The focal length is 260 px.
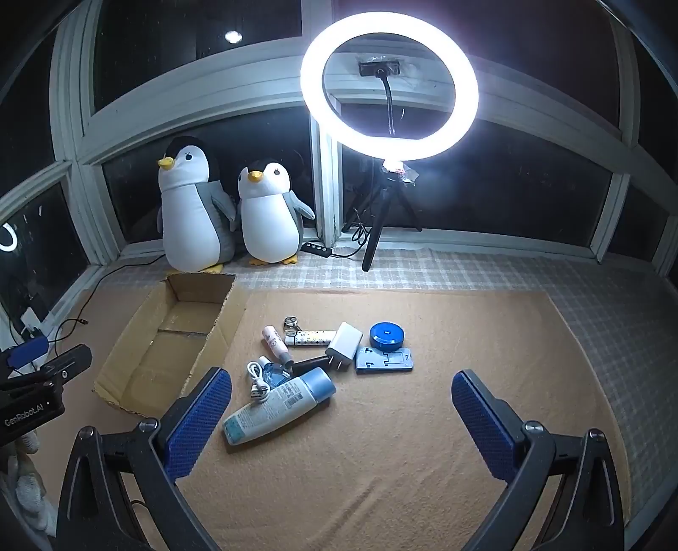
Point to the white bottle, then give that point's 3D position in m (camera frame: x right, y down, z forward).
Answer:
(277,407), at (-0.070, 0.127, 0.271)

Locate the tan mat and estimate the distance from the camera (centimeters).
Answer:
(381, 466), 23.9 centimeters

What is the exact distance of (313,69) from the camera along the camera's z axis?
28.0 cm

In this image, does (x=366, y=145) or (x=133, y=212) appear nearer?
(x=366, y=145)

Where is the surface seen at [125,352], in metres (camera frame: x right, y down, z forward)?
(-0.336, 0.091, 0.301)

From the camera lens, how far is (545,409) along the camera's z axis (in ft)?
0.853

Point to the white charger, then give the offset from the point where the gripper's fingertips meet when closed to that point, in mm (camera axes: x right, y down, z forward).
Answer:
[344,341], offset (4, 25, 214)

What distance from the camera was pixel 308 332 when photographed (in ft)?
1.251

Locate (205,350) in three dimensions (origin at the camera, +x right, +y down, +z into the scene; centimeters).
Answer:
(-16.7, 7.0, 29.0)

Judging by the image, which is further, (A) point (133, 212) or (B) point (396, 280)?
(A) point (133, 212)

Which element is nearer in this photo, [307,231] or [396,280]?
[396,280]

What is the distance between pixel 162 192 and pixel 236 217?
7.10 inches

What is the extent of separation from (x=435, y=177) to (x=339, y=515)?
62.6cm

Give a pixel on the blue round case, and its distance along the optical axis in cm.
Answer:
(386,335), 36.4 cm

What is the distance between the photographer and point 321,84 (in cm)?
30.3

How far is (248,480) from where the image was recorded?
22.3 centimetres

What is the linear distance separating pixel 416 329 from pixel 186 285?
40.9 centimetres

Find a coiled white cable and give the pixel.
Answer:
(256,379)

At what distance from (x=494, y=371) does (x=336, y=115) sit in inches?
18.00

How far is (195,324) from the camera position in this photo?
397mm

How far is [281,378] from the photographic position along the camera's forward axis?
0.318 m

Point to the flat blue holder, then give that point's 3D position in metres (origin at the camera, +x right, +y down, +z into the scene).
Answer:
(383, 360), at (0.059, 0.089, 0.344)

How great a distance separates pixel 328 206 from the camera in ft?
1.711
